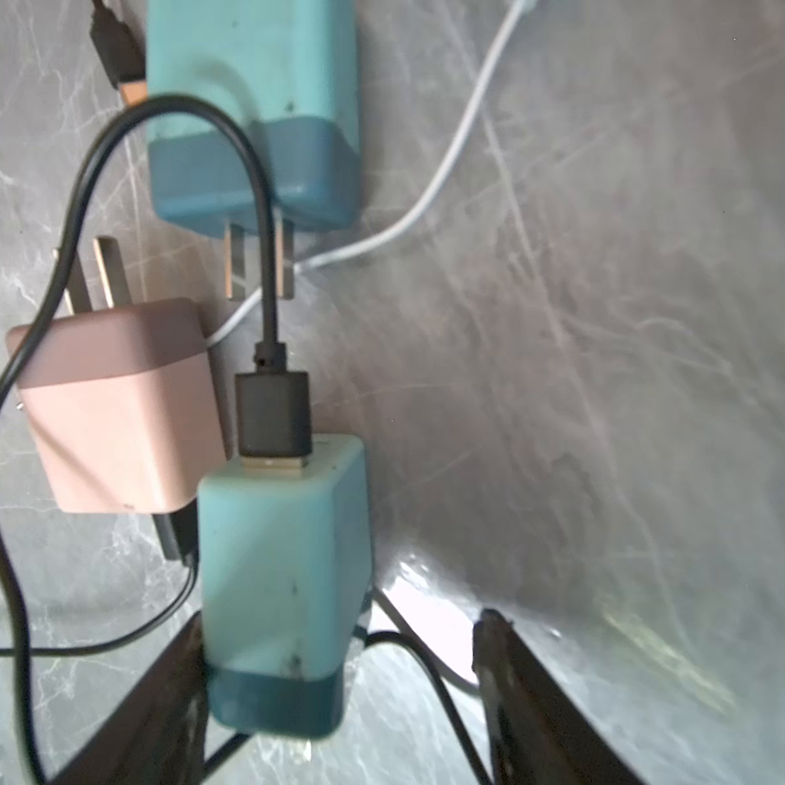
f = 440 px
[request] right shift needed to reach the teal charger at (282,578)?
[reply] no
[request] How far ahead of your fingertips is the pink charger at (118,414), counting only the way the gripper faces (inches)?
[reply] 0.8
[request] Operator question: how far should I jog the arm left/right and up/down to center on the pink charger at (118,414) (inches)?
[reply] 2.0 left; 1.5 up
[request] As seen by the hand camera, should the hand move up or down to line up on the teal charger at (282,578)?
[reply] up
